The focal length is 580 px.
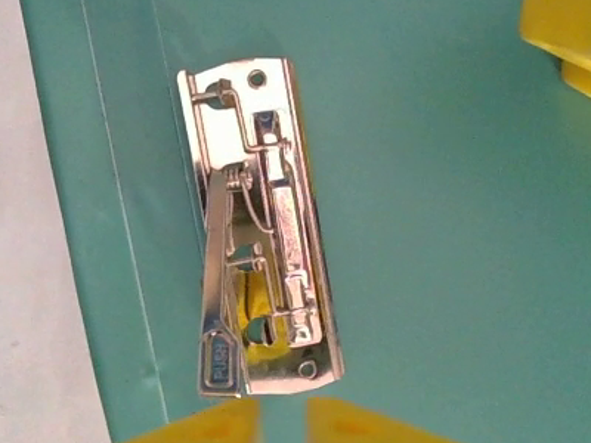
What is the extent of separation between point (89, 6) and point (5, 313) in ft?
0.301

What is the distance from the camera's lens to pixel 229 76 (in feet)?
0.550

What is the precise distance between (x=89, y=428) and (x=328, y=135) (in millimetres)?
112

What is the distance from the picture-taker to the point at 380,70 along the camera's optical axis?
17.4cm

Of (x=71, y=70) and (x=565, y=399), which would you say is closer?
(x=71, y=70)

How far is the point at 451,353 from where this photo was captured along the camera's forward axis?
18.2 cm

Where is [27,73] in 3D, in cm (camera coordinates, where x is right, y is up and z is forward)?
(-7.6, 4.2, 16.1)

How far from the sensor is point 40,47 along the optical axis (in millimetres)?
161

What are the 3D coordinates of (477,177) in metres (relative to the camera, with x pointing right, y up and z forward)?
(0.056, 0.013, 0.180)

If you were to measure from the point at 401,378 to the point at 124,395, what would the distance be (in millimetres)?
83

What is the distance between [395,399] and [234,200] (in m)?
0.079

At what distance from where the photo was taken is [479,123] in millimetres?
179

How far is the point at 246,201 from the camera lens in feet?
0.554

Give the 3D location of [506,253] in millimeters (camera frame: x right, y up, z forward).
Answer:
(65, -10, 182)

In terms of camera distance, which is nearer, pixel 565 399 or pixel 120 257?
pixel 120 257

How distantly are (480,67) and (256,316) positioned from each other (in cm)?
10.2

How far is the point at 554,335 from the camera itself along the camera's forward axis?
0.611 feet

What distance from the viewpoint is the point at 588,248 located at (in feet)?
0.610

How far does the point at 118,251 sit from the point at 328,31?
3.52 inches

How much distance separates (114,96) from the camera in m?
0.164
